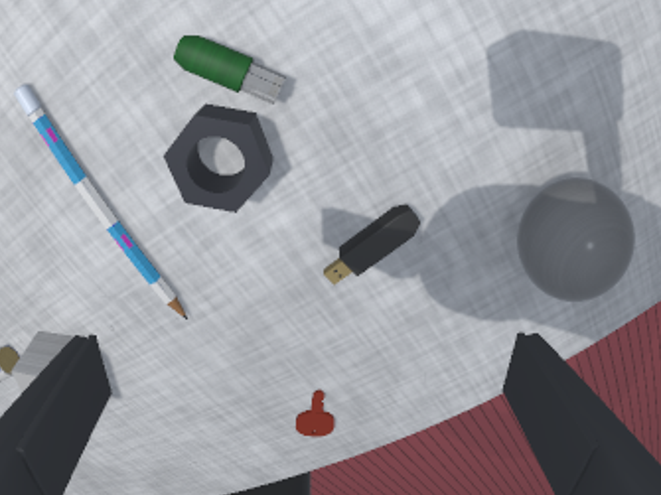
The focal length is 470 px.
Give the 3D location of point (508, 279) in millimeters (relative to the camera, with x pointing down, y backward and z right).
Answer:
(18, -237, 95)

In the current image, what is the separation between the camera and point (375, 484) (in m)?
1.73

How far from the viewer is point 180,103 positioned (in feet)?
0.61

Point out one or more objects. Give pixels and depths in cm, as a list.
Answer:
- ball (575, 239): 16.9 cm
- key (316, 419): 28.5 cm
- nut (212, 182): 19.4 cm
- plug (373, 243): 21.0 cm
- pencil (95, 198): 20.0 cm

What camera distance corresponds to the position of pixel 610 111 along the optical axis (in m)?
0.19

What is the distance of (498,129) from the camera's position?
196mm

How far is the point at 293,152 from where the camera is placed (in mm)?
199

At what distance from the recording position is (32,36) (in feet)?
0.54

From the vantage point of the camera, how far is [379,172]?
205 millimetres

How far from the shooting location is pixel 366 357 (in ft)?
0.86
